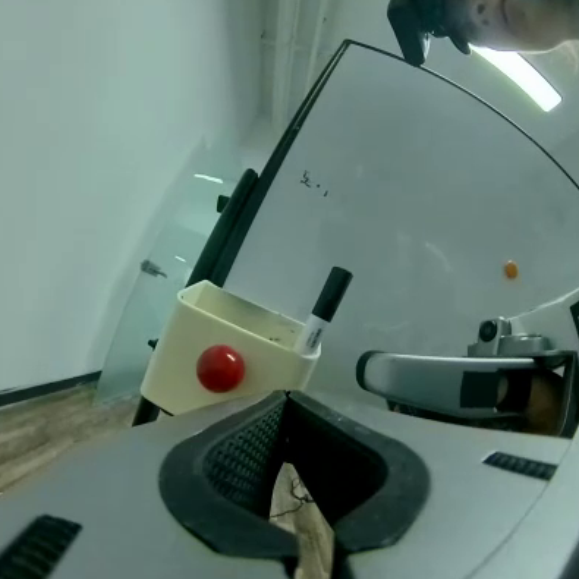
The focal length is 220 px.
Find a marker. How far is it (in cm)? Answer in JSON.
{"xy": [337, 280], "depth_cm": 16.8}
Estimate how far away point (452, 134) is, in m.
0.363
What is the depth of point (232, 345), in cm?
15.1
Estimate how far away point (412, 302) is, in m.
0.283
